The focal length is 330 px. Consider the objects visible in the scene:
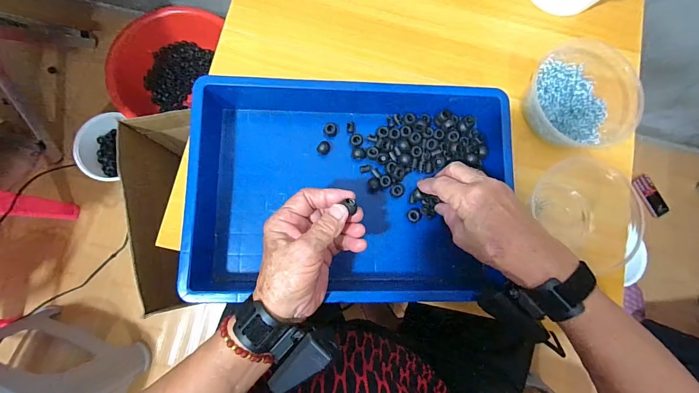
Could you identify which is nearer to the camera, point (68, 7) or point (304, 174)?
point (304, 174)

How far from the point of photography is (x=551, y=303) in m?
0.293

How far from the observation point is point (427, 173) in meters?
0.426

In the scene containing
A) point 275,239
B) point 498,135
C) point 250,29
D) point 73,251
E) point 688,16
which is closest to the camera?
point 275,239

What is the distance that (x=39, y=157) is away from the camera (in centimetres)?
87.8

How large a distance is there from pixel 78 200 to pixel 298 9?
0.883 meters

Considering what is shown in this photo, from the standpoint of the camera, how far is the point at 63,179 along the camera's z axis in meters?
0.906

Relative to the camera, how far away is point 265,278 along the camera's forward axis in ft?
0.945

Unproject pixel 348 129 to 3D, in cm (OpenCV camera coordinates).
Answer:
(-0.1, -8.7, 42.4)

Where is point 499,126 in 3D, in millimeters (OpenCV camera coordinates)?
(180, -84, 393)

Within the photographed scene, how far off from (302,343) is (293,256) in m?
0.076

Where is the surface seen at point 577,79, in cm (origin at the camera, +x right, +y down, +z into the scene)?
(31.0, -15.9, 44.6)

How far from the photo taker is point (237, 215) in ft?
1.341

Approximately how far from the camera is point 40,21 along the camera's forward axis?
863 millimetres

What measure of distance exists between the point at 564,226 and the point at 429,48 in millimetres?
310

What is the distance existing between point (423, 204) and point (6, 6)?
1108 millimetres

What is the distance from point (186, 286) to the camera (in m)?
0.338

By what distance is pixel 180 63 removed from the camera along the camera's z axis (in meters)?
0.953

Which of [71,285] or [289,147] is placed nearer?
[289,147]

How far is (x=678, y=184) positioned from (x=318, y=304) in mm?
1302

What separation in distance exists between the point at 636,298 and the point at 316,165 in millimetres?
1033

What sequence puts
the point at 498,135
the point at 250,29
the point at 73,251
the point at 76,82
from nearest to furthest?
the point at 498,135 < the point at 250,29 < the point at 73,251 < the point at 76,82

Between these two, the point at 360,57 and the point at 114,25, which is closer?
the point at 360,57
